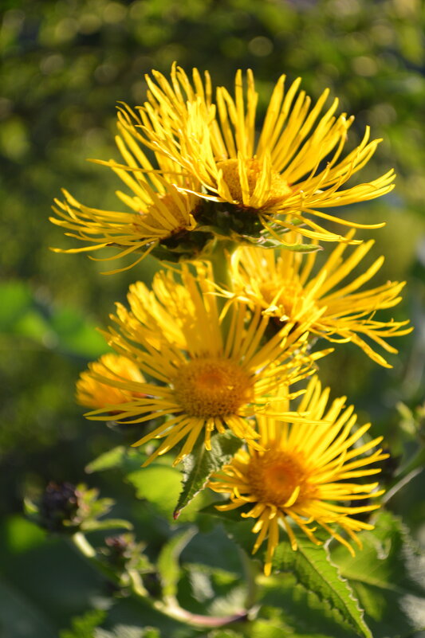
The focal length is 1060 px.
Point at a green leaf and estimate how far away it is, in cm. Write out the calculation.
Position in the image: (204, 466)
Endpoints: (173, 515), (230, 433)
Span in pixels = sqrt((230 - 173)**2 + (515 - 433)**2) = 100 px
Actual span ~ 2.8 cm
Depth = focal length * actual span / span in pixels = 1060 * 2.8 / 100 = 29.7 cm
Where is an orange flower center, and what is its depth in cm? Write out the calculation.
Position in the image: (212, 388)
Endpoints: (174, 388), (251, 388)
Span in pixels = 251 - 174 = 77 px
Actual span ~ 2.3 cm
Depth = focal length * actual span / span in pixels = 1060 * 2.3 / 77 = 31.7 cm
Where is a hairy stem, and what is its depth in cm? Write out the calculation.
Position in the image: (143, 593)
Endpoints: (71, 539), (246, 619)
Span in pixels = sqrt((246 - 71)**2 + (619 - 539)**2) = 192 px
Actual span ~ 6.9 cm
Depth = focal length * actual span / span in pixels = 1060 * 6.9 / 192 = 38.1 cm
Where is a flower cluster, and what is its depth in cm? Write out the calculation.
Position in the image: (243, 296)
Endpoints: (195, 69), (271, 567)
Span in pixels = sqrt((271 - 195)**2 + (567 - 69)**2) = 504 px
Actual span ~ 15.3 cm
Depth = focal length * actual span / span in pixels = 1060 * 15.3 / 504 = 32.2 cm
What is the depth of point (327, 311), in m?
0.341
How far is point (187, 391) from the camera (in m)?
0.318
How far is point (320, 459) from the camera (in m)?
0.323
